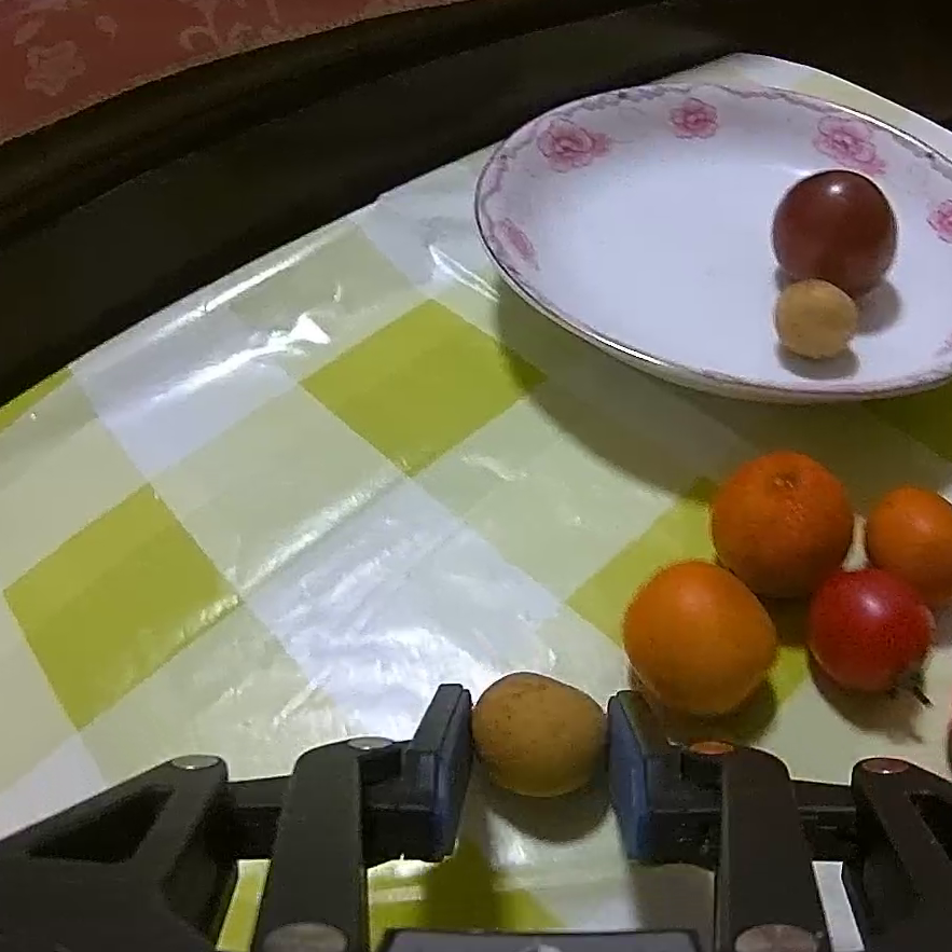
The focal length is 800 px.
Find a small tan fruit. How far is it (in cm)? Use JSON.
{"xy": [540, 733], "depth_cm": 14.4}
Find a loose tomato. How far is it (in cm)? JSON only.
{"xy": [869, 629], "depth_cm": 16.3}
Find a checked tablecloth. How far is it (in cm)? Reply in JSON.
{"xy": [124, 570], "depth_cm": 19.8}
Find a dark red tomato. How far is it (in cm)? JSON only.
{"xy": [836, 232], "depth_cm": 22.6}
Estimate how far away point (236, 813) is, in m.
0.092
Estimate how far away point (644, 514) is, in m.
0.208
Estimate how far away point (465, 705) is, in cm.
14.9
